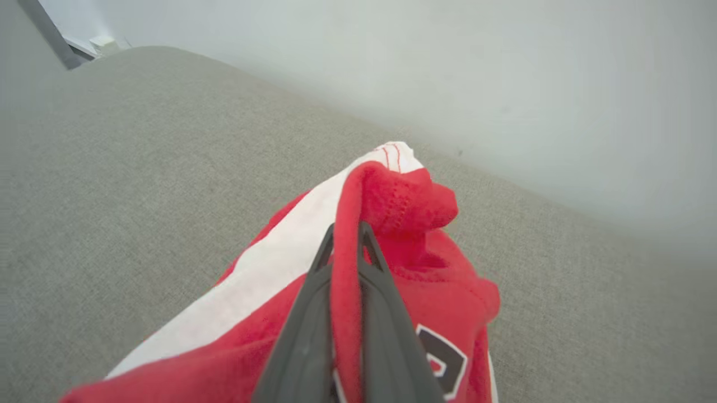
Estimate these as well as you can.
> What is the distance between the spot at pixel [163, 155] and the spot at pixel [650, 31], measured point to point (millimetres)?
That's roughly 461 millimetres.
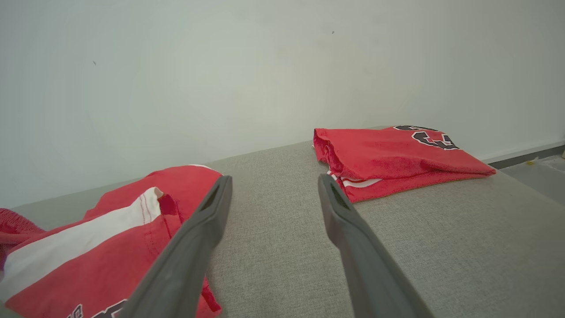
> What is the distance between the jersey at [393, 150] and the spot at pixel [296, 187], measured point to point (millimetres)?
That's roughly 145 millimetres.
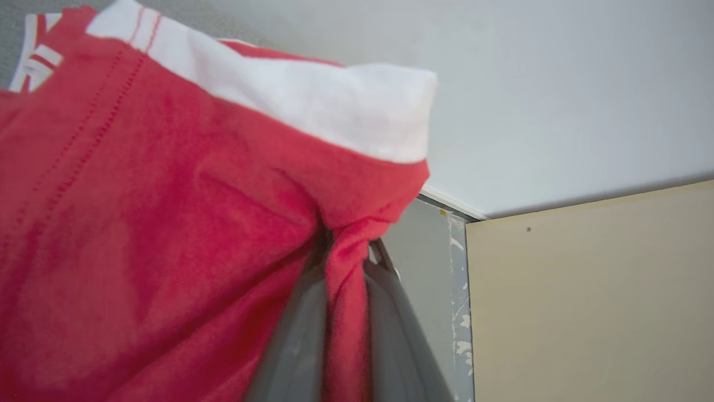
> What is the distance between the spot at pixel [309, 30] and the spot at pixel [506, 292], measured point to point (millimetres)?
That's roughly 595 millimetres.
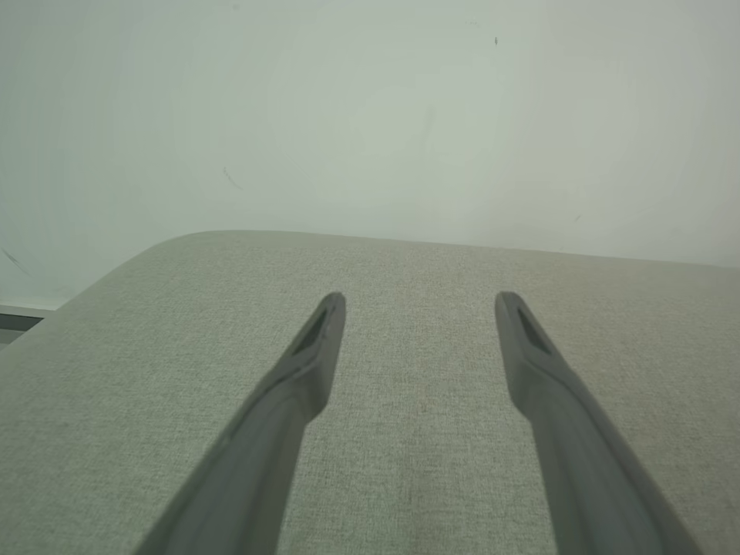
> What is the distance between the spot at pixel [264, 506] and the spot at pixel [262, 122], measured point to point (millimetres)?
That's roughly 607 millimetres.
